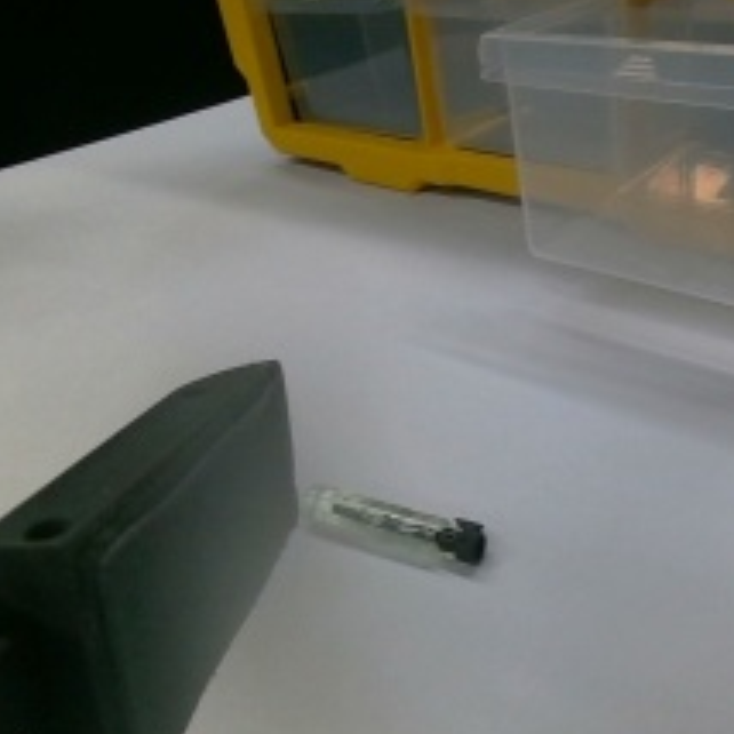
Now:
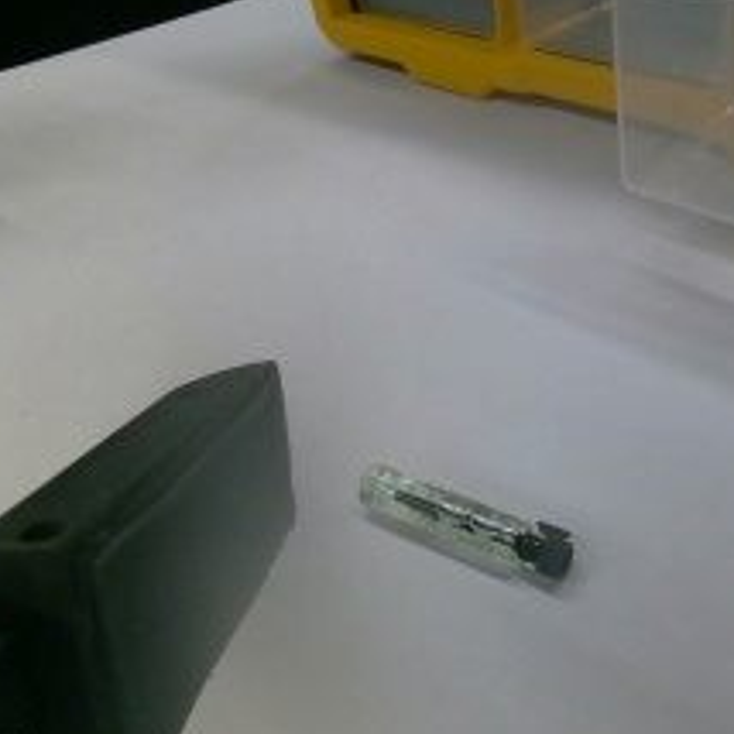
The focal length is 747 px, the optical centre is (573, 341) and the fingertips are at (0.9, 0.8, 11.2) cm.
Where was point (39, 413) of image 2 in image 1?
[2, 468]
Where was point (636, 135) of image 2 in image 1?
[540, 212]
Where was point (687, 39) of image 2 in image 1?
[583, 134]
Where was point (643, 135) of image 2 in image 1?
[546, 212]
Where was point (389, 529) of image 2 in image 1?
[327, 538]
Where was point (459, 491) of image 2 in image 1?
[386, 500]
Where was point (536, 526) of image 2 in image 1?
[454, 521]
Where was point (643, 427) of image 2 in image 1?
[548, 444]
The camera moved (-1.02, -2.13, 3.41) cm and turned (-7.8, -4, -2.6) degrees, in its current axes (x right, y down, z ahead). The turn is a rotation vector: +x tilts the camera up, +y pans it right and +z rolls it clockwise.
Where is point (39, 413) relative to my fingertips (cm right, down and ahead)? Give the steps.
In image 1: (2, 468)
Lens distortion: small
Corrected for the turn = (2, 468) rotated by (7.8, 4, 2.6) degrees = (84, 338)
Disparity in y = 338 - 413 = -75 px
Pixels from centre = 338 - 341 = -3 px
Depth = (focal length · move down - pixels from centre · move ahead) / disparity = (747 · (-2.13) - (-3) · 3.41) / (-75) = (-1591.11 - (-10.23)) / (-75) = -1580.88 / (-75) = 21.1 cm
Right of the camera = (x - centre x) · depth / focal length = (39 - 573) · 21.1 / 747 = -15.1 cm
Down from the camera = (y - centre y) · depth / focal length = (413 - 341) · 21.1 / 747 = 2.0 cm
From the fingertips = (right, down, depth) - fingertips = (-15.1, 2.0, 21.1) - (0.9, 0.8, 11.2) = (-16.0, 1.2, 9.9) cm
Between the fingers? no
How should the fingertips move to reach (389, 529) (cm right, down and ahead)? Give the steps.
In image 1: (327, 538)
Lens distortion: small
Corrected for the turn = (327, 538) rotated by (7.8, 4, 2.6) degrees = (383, 420)
Disparity in y = 420 - 529 = -109 px
Pixels from centre = 420 - 341 = 79 px
Depth = (focal length · move down - pixels from centre · move ahead) / disparity = (747 · (-2.13) - 79 · 3.41) / (-109) = (-1591.11 - 269.39) / (-109) = -1860.5 / (-109) = 17.1 cm
Right of the camera = (x - centre x) · depth / focal length = (389 - 573) · 17.1 / 747 = -4.2 cm
Down from the camera = (y - centre y) · depth / focal length = (529 - 341) · 17.1 / 747 = 4.3 cm
From the fingertips = (right, down, depth) - fingertips = (-4.2, 4.3, 17.1) - (0.9, 0.8, 11.2) = (-5.1, 3.5, 5.9) cm
Between the fingers? no
